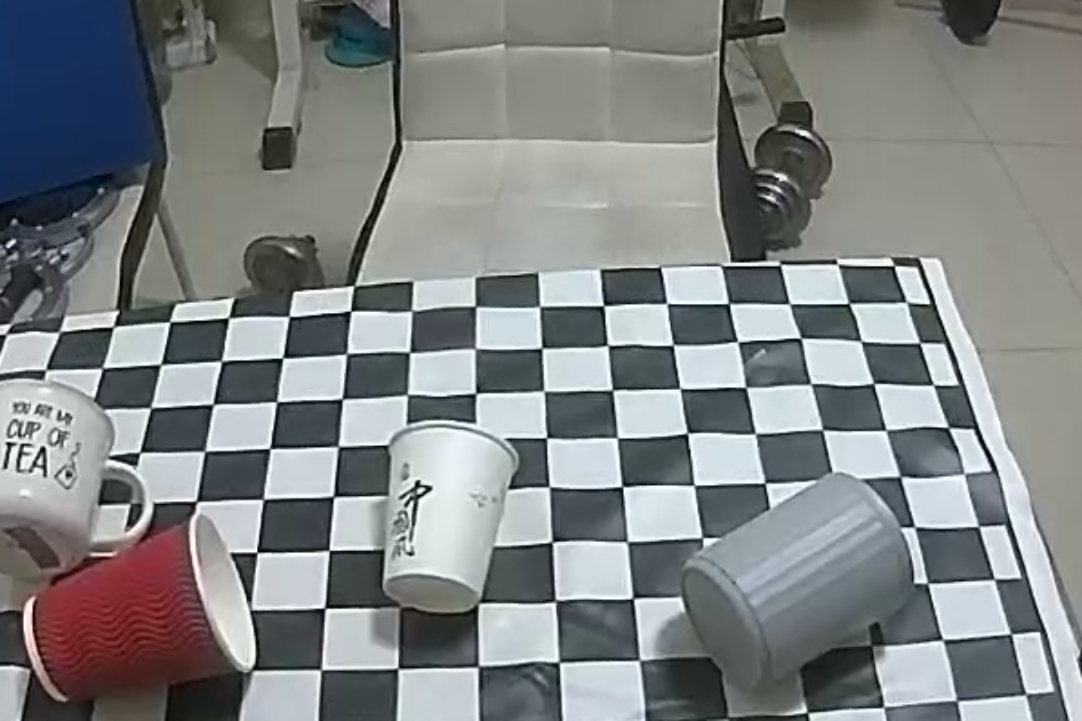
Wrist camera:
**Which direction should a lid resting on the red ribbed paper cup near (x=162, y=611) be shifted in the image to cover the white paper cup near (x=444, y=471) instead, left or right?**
right

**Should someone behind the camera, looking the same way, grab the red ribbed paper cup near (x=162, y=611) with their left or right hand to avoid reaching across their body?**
left

